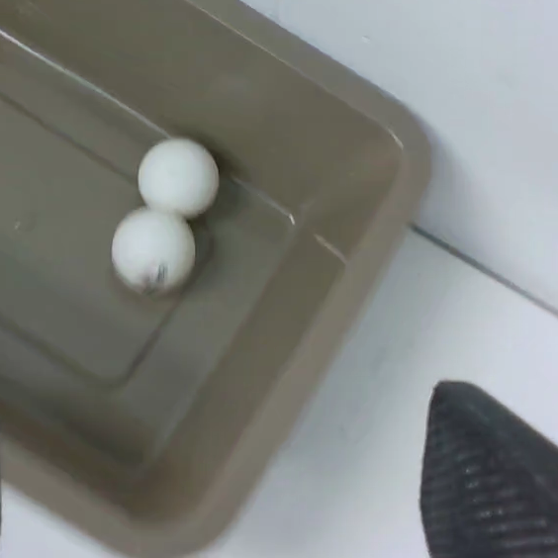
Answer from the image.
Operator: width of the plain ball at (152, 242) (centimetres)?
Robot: Approximately 4.0 centimetres
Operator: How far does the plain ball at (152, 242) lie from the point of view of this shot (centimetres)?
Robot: Approximately 42.6 centimetres
